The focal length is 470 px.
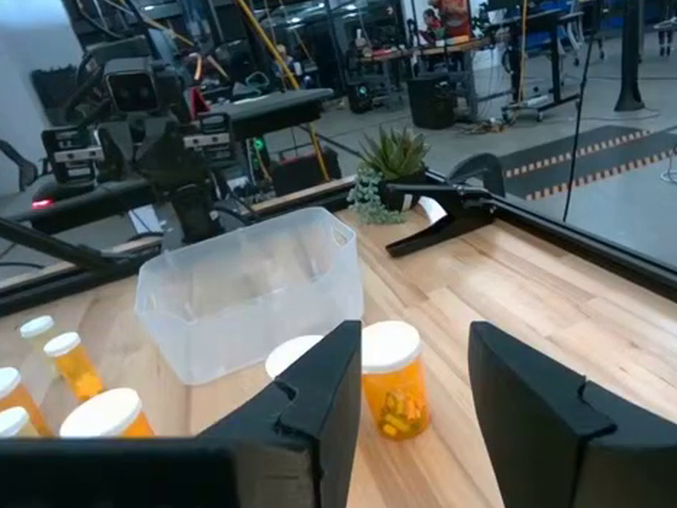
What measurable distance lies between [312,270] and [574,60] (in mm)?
4654

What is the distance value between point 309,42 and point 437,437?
468.5 cm

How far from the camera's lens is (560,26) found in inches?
148.98

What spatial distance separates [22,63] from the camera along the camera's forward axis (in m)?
4.443

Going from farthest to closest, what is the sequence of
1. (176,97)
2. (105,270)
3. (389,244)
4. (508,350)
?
(105,270)
(389,244)
(176,97)
(508,350)

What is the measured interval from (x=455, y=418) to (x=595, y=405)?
270 mm

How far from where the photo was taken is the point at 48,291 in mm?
685

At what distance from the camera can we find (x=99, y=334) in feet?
1.826

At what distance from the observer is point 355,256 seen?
426 millimetres

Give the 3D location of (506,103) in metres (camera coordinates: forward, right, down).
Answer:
(4.126, 1.526, -1.356)

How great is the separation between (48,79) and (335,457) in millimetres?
5445

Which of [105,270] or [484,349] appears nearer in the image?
[484,349]

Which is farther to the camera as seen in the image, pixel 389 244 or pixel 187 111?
pixel 389 244

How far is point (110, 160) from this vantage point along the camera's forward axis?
49.2cm

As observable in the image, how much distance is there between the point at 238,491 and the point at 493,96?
14.793 feet

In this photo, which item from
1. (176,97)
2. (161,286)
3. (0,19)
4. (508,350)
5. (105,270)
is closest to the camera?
(508,350)

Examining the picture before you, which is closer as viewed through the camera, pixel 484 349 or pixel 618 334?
pixel 484 349

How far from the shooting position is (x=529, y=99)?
406.5 cm

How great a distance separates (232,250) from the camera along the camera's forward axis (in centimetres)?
52.0

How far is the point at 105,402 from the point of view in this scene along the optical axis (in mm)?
308

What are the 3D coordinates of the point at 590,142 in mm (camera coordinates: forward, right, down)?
(3205, 1807, -794)

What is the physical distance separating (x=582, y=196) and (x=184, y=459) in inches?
108.48

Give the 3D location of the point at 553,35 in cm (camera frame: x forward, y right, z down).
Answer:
(370.5, 176.5, -179.2)
